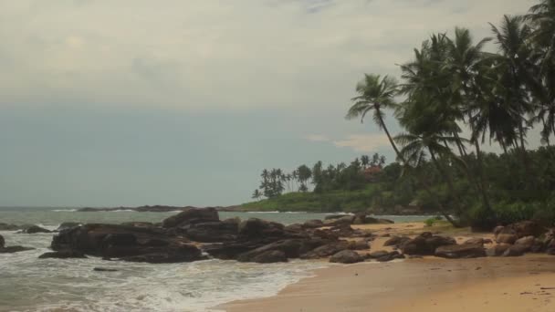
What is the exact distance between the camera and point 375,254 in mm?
21906

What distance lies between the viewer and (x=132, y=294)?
47.8ft

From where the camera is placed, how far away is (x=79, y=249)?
2767cm

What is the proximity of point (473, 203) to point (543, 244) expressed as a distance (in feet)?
53.8

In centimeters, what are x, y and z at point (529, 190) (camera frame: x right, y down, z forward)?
(1668, 226, 3231)

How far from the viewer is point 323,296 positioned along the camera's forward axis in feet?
42.0

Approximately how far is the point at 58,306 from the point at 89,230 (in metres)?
16.2

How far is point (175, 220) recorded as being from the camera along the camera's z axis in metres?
38.8

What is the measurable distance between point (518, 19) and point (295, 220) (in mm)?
52573

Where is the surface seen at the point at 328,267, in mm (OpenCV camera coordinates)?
(2077, 4585, 20047)

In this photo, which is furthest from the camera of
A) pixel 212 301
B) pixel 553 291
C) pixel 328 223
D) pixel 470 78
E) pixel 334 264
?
pixel 328 223

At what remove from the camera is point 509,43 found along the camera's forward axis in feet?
104

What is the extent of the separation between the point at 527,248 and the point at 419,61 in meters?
18.2

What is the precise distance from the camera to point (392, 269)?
704 inches

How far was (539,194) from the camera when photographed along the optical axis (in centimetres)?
3048

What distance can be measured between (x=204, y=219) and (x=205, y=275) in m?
19.9

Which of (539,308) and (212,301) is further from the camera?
(212,301)

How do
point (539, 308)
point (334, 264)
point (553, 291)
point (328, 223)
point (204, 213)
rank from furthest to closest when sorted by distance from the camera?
point (328, 223) → point (204, 213) → point (334, 264) → point (553, 291) → point (539, 308)

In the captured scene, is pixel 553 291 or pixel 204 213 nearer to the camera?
pixel 553 291

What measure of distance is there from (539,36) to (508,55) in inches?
211

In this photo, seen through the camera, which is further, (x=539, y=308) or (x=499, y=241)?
(x=499, y=241)

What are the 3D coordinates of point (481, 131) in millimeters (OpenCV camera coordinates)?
(13980, -1658, 33500)

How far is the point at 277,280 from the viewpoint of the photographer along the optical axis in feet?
55.4
